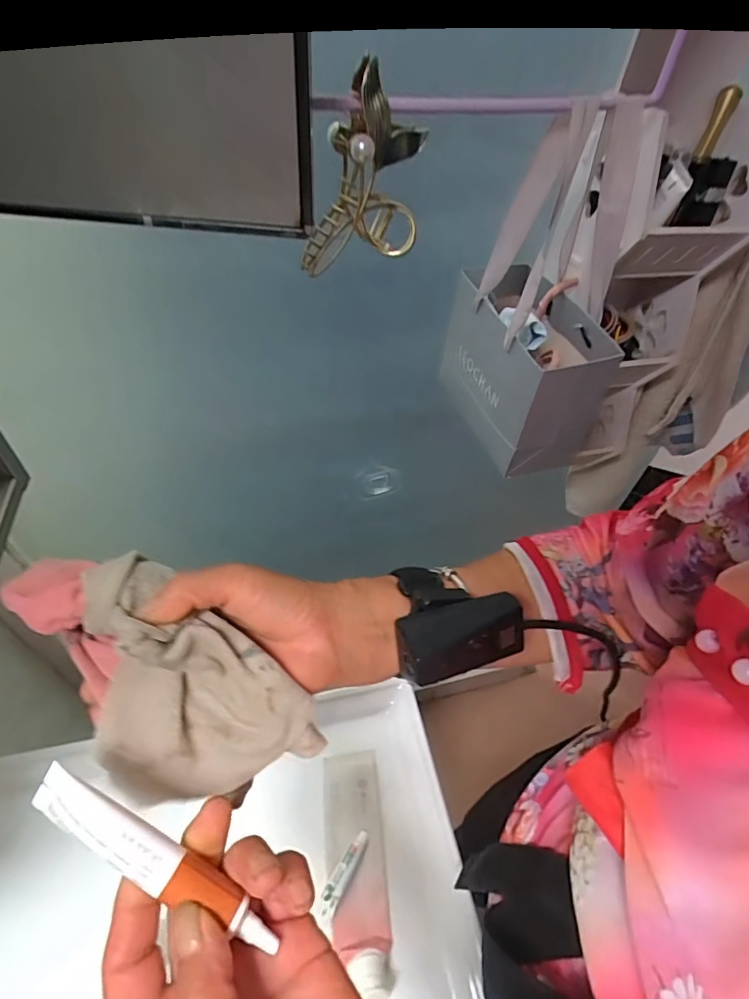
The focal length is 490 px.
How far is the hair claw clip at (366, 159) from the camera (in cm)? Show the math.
Endpoints: (369, 55), (323, 273)
True size ~ 13.0 cm
Size in pixels = sqrt((369 - 323)**2 + (273 - 55)**2) = 223 px
Distance = focal length * true size / size in pixels = 490 * 13.0 / 223 = 28.6 cm
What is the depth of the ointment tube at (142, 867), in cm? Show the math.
Endpoints: (38, 786), (279, 943)
True size ~ 11.7 cm
Size in pixels = sqrt((279 - 38)**2 + (943 - 786)**2) = 288 px
Distance = focal length * true size / size in pixels = 490 * 11.7 / 288 = 19.9 cm
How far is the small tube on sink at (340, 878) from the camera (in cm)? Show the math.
Endpoints: (361, 831), (320, 927)
True size ~ 9.5 cm
Size in pixels = sqrt((361 - 320)**2 + (927 - 831)**2) = 104 px
Distance = focal length * true size / size in pixels = 490 * 9.5 / 104 = 44.8 cm
